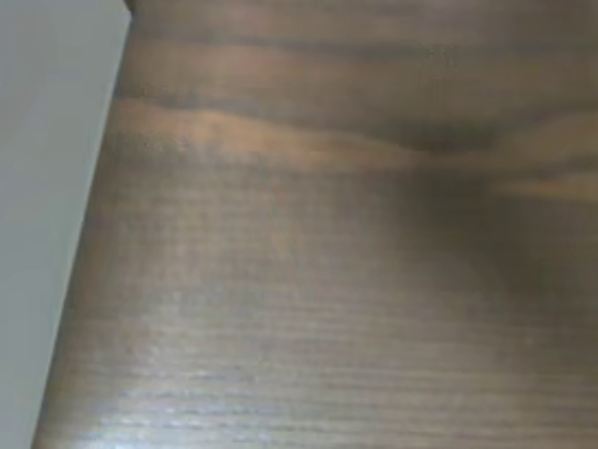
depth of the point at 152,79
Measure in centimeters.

27.0 centimeters

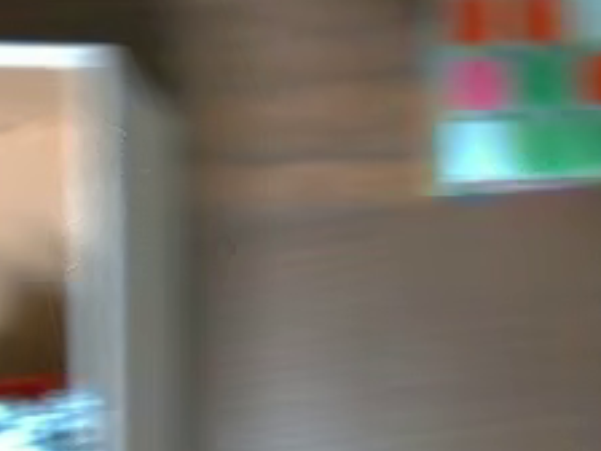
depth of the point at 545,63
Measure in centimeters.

24.5 centimeters

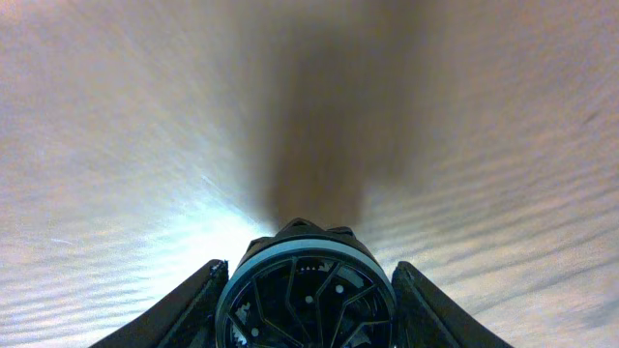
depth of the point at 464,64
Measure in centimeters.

12.9 centimeters

